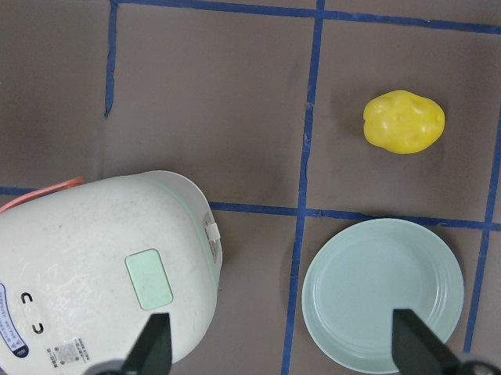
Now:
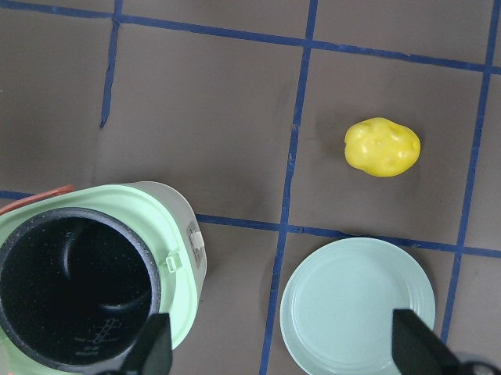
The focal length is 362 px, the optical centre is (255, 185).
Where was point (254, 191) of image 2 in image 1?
[268, 175]
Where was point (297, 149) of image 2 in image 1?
[313, 129]
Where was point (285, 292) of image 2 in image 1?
[306, 278]
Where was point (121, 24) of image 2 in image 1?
[119, 5]
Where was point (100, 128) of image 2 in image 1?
[105, 117]
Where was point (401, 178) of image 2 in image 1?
[424, 154]
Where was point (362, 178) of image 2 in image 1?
[382, 156]
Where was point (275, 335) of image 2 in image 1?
[297, 322]
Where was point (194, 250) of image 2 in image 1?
[210, 243]
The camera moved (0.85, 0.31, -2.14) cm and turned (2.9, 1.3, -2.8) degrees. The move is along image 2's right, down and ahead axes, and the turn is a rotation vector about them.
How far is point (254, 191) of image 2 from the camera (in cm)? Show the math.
In image 1: (268, 175)
Lens distortion: small
With the camera's turn undone = (268, 175) rotated by (-2.9, -1.3, 2.8) degrees = (260, 194)
Disparity in x = 260 - 254 = 6 px, too small to triangulate
Depth: about 47.1 cm
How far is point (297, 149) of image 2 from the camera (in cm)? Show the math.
In image 1: (313, 129)
Lens distortion: small
With the camera's turn undone = (313, 129) rotated by (-2.9, -1.3, 2.8) degrees = (306, 150)
Disparity in x = 306 - 297 = 9 px, too small to triangulate
Depth: about 46.9 cm
